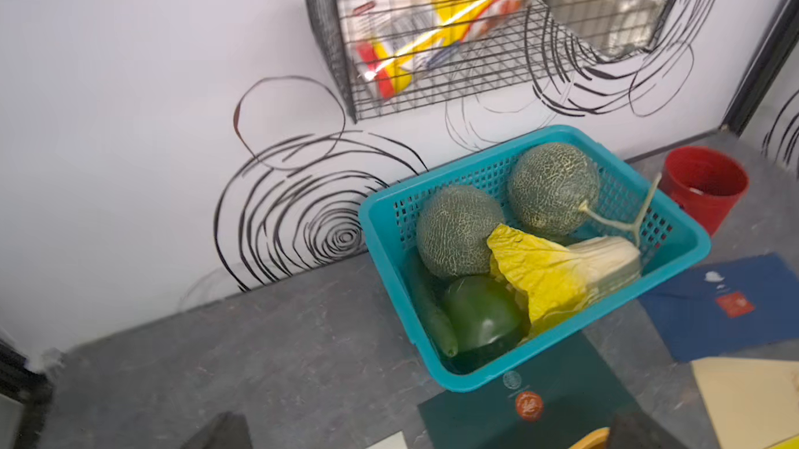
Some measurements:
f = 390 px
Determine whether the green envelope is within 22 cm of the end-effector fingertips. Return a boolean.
false
